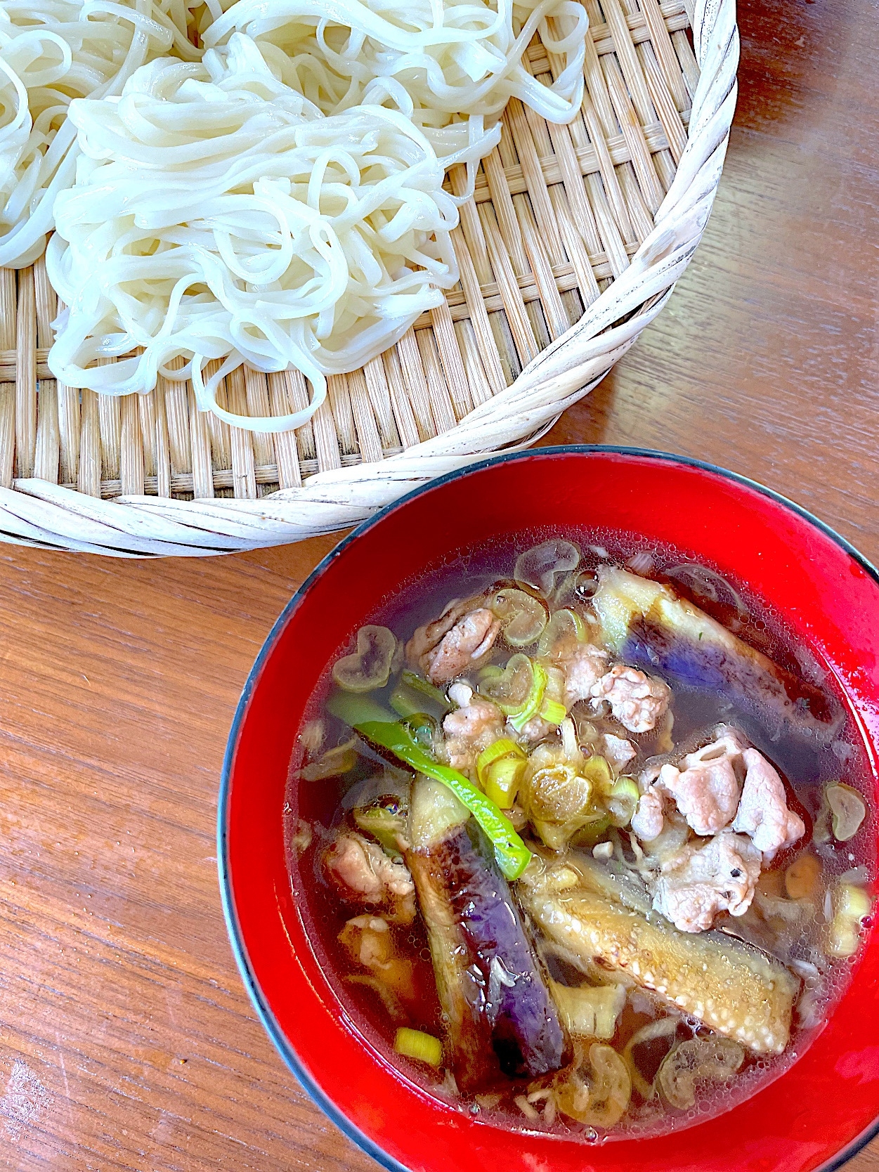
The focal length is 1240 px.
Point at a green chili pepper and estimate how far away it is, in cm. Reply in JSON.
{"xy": [459, 787], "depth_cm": 26.5}
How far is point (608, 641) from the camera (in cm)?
28.0
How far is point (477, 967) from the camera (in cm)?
26.2
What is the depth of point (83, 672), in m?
0.295
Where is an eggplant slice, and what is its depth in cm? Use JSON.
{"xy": [478, 947], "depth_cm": 26.1}
